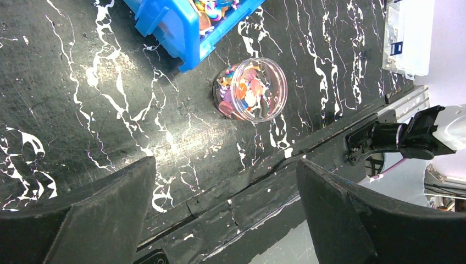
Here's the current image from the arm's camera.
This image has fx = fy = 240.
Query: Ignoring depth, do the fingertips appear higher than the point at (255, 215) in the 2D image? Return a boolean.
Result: True
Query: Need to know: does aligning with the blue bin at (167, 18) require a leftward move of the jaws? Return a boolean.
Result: True
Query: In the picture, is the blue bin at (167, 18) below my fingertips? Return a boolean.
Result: False
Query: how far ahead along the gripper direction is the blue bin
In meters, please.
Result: 0.142 m
